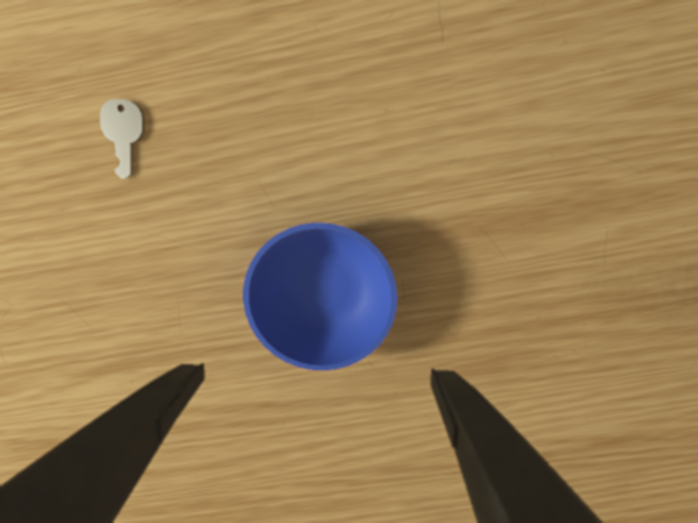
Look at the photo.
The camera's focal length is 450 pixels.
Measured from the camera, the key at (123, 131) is 24.5 cm away.
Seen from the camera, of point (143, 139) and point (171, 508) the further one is point (171, 508).
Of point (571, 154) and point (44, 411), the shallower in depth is point (571, 154).
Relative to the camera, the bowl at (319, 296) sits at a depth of 26.1 cm.
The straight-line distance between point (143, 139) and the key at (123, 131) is 1.1 cm.
